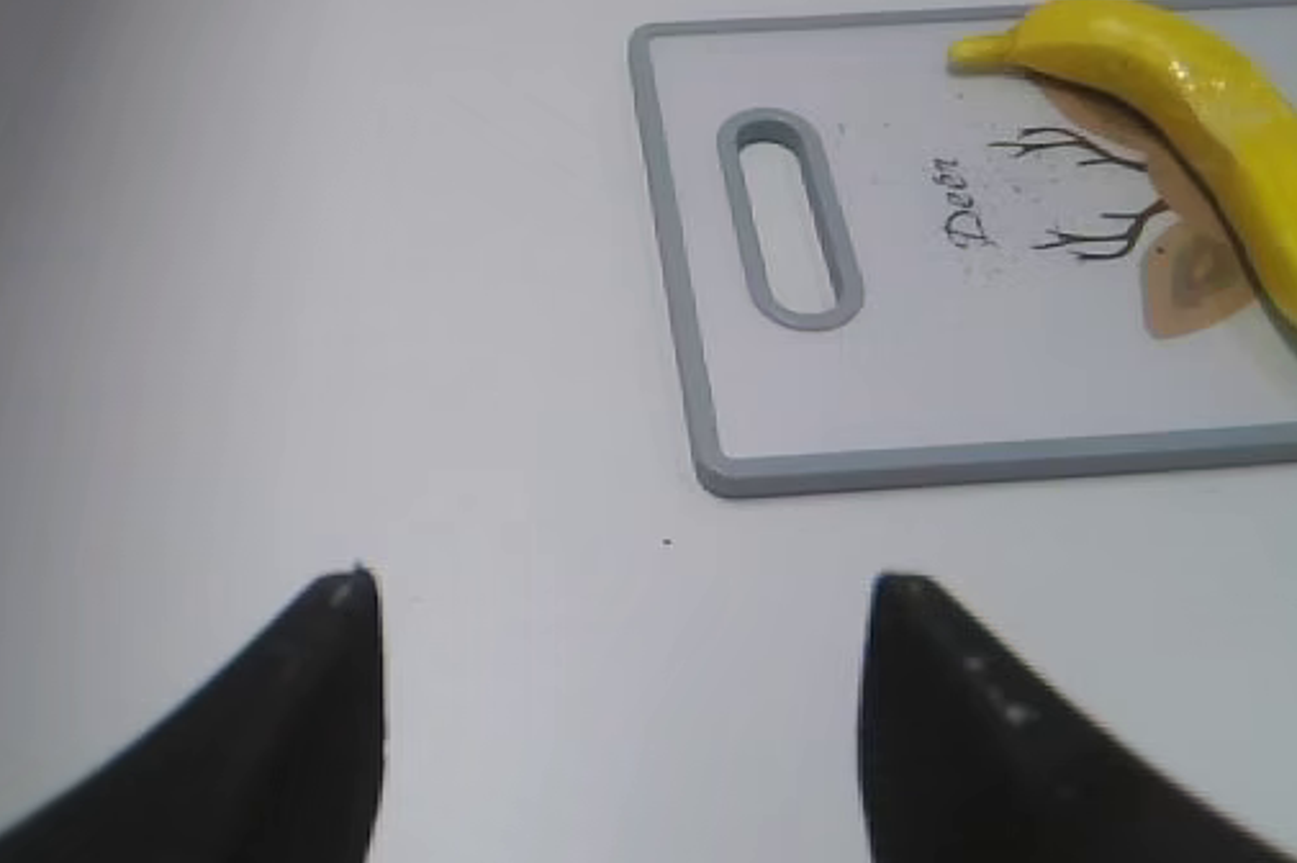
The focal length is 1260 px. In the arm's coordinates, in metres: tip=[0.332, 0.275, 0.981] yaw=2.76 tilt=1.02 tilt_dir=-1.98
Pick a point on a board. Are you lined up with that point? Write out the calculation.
Board: at (1041, 306)
Spot straight below the gripper: below the picture
Error right in the picture ≈ 0.157 m
Error up in the picture ≈ 0.229 m
Picture right, in the arm's axes = (cos(yaw), sin(yaw)) = (cos(2.76), sin(2.76)) = (-0.928, 0.372)
Picture up, in the arm's axes = (-sin(yaw), cos(yaw)) = (-0.372, -0.928)
Move = error right · picture right + error up · picture up = 0.157 · (-0.928, 0.372) + 0.229 · (-0.372, -0.928) = (-0.231, -0.154) m
Target = tip + move = (0.332, 0.275) + (-0.231, -0.154) = (0.101, 0.121) m
Length of the move = √((-0.231)² + (-0.154)²) = 0.278 m
Lined up (within 0.02 m)? 0.278 ≥ 0.02, so no
